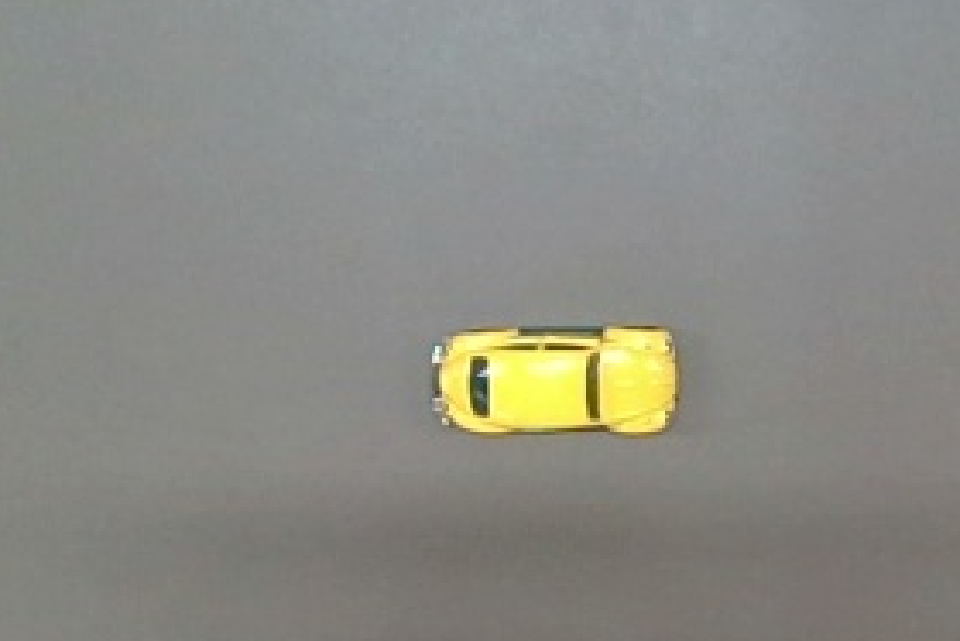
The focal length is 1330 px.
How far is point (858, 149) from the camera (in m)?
0.590
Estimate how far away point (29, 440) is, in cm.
61.4
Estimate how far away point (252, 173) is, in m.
0.590
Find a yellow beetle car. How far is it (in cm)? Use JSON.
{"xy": [522, 378], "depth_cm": 57.3}
